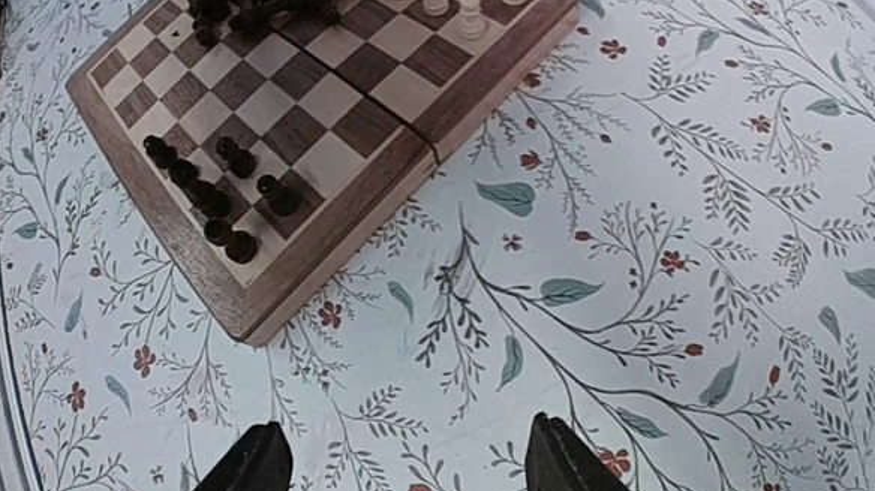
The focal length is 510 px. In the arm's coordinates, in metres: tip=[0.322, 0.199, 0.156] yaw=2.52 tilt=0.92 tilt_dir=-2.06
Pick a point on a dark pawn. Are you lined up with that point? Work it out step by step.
Dark pawn: pixel (280, 196)
Spot straight below the gripper: (457, 431)
Gap right in the image ≈ -0.080 m
Gap up in the image ≈ 0.116 m
Image right, in the arm's axes = (cos(yaw), sin(yaw)) = (cos(2.52), sin(2.52)) = (-0.813, 0.582)
Image up, in the arm's axes = (-sin(yaw), cos(yaw)) = (-0.582, -0.813)
Move = gap right × image right + gap up × image up = -0.080 × (-0.813, 0.582) + 0.116 × (-0.582, -0.813) = (-0.002, -0.141) m
New position = tip + move = (0.322, 0.199) + (-0.002, -0.141) = (0.320, 0.058) m
Distance to move = √((-0.002)² + (-0.141)²) = 0.141 m
Lined up (within 0.02 m)? 0.141 ≥ 0.02, so no
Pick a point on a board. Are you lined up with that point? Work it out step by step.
Board: pixel (351, 110)
Spot straight below the gripper: (457, 431)
Gap right in the image ≈ -0.046 m
Gap up in the image ≈ 0.171 m
Image right, in the arm's axes = (cos(yaw), sin(yaw)) = (cos(2.52), sin(2.52)) = (-0.813, 0.582)
Image up, in the arm's axes = (-sin(yaw), cos(yaw)) = (-0.582, -0.813)
Move = gap right × image right + gap up × image up = -0.046 × (-0.813, 0.582) + 0.171 × (-0.582, -0.813) = (-0.062, -0.166) m
New position = tip + move = (0.322, 0.199) + (-0.062, -0.166) = (0.260, 0.033) m
Distance to move = √((-0.062)² + (-0.166)²) = 0.177 m
Lined up (within 0.02 m)? 0.177 ≥ 0.02, so no
